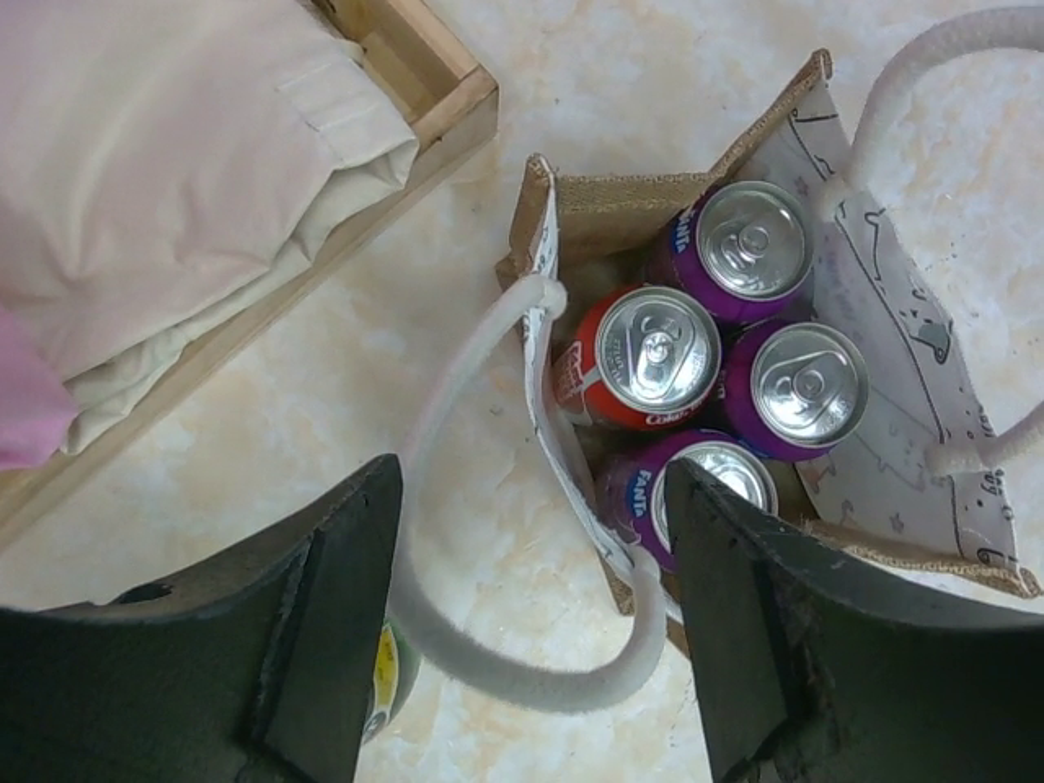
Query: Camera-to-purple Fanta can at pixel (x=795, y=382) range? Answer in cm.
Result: 27.1
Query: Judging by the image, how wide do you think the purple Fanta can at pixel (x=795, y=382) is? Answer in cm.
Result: 6.2
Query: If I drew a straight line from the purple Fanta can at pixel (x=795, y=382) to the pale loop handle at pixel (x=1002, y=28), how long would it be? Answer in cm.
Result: 14.0
